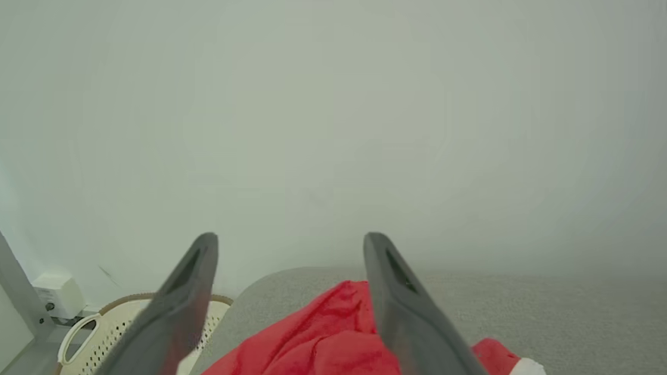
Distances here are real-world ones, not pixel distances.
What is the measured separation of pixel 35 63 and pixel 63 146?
13.3 centimetres

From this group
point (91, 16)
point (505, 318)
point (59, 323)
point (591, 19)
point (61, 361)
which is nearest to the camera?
point (505, 318)

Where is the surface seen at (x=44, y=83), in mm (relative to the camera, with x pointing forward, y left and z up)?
(523, 449, 165)

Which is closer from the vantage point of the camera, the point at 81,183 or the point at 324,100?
the point at 324,100

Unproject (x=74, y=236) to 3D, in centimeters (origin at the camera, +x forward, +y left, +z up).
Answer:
(63.0, 48.6, -9.1)

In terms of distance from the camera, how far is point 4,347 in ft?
1.942

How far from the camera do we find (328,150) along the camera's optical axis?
0.500m

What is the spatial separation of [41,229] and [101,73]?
36.2 centimetres

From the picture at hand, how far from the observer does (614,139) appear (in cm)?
45.0

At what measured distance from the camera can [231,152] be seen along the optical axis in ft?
1.713

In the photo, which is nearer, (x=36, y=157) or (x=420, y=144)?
(x=420, y=144)

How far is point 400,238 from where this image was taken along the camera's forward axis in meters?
0.535

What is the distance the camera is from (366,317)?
0.296m

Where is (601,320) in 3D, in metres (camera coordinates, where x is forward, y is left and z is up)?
(0.318, -0.217, -0.109)

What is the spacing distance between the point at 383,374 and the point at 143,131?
1.564 ft

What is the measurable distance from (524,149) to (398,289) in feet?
1.448

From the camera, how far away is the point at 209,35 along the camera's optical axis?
0.465m

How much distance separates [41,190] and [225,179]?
372 mm

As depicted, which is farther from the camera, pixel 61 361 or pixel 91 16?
pixel 61 361

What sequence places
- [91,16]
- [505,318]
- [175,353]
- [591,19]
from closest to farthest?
[175,353] < [505,318] < [591,19] < [91,16]

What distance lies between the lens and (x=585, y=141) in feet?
1.491

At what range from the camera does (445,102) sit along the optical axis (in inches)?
18.07

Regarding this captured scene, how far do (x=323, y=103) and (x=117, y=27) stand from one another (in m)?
0.301
